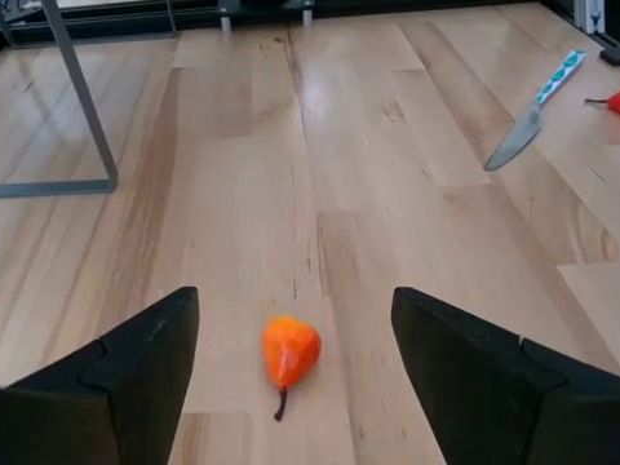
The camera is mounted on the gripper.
Q1. In the gripper's frame, where vertically is the slim knife at (525, 129) compared with the gripper's line of pointing? (Unit: centimeters)
A1. Up by 2.0 centimeters

Q2. How far are the tips of the gripper jaws from the dark stem at (284, 393)? (Unit: centimeters)
A2. 11.5 centimeters

Q3. Going 50 centimeters along the direction the fingers point: short of the slim knife at (525, 129) still? Write 1 for yes and 0 for no.
A3. 0

Q4. Right or left: which way to slide the gripper toward the slim knife at (525, 129)?
A4. Right

